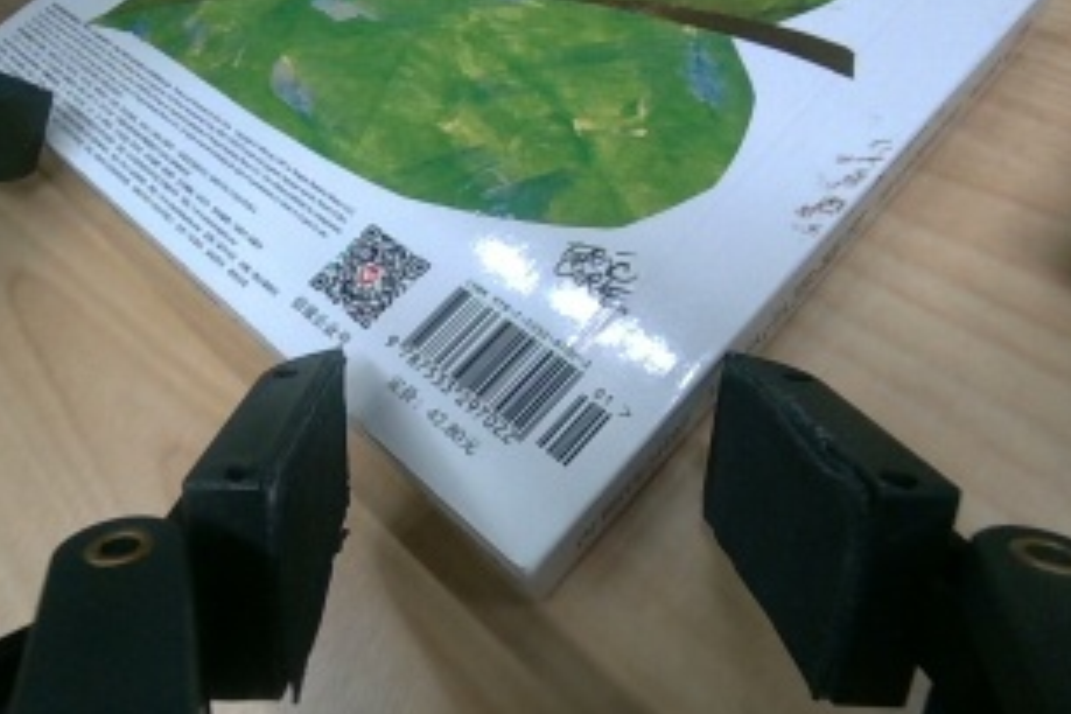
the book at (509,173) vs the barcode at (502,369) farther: book
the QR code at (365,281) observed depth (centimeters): 11
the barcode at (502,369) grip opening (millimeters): 11
